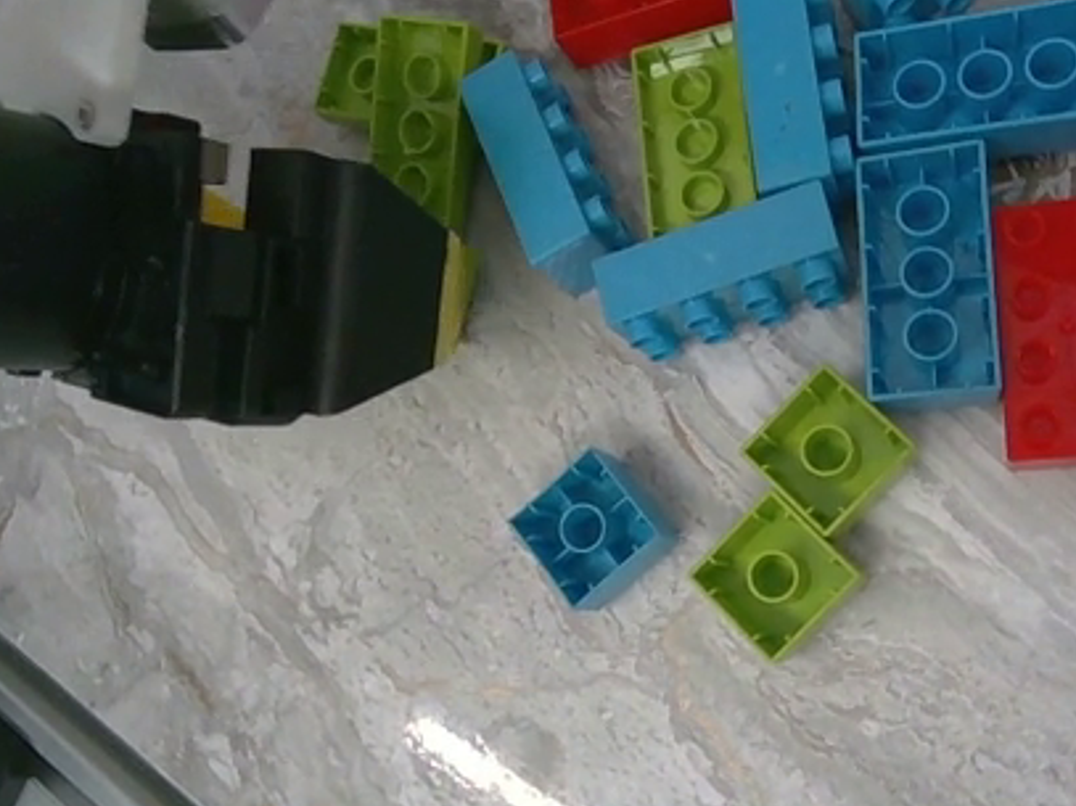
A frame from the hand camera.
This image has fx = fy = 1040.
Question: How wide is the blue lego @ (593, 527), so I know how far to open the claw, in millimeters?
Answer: 34

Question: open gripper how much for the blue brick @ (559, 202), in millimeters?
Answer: 28

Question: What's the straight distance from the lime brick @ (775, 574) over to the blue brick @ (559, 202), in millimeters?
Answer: 116

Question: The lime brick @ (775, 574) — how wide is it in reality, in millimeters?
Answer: 31

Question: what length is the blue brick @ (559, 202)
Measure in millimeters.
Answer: 67

